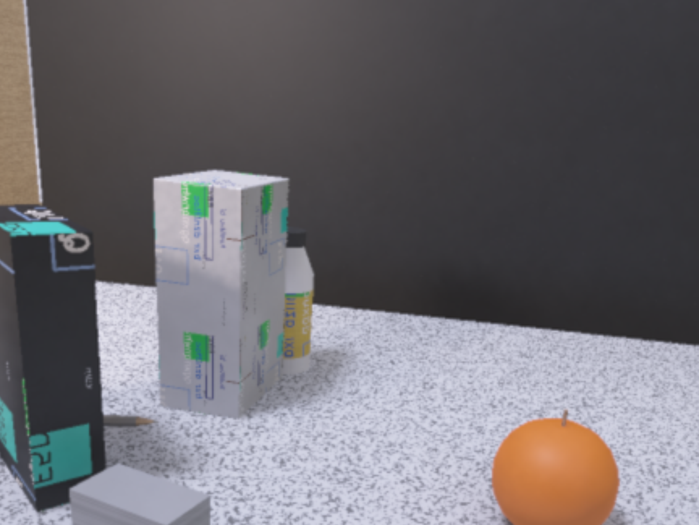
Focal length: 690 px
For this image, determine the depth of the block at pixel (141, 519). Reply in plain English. The camera is 34.3 centimetres from the block at pixel (141, 519).
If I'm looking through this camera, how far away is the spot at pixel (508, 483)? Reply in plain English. Maybe 37.1 centimetres.
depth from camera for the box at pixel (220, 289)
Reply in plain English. 50.7 centimetres from the camera.
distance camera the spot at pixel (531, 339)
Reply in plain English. The depth is 76.9 centimetres.
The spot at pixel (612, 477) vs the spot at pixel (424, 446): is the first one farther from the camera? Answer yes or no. No.
